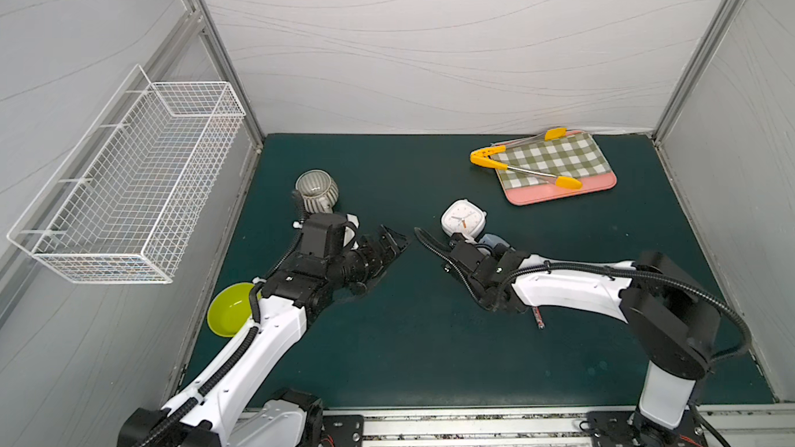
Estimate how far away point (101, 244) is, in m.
0.644
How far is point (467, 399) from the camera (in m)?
0.794
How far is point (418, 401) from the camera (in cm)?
79.3
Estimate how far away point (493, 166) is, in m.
1.163
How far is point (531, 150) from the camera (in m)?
1.200
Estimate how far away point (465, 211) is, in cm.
102.7
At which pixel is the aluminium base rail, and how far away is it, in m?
(786, 432), 0.774 m
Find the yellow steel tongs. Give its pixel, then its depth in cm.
(483, 156), 115.7 cm
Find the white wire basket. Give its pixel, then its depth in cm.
(130, 201), 69.6 cm
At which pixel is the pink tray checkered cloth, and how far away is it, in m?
(537, 169), 1.158 m
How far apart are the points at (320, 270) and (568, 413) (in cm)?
53.5
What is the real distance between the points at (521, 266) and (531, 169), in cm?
55.0
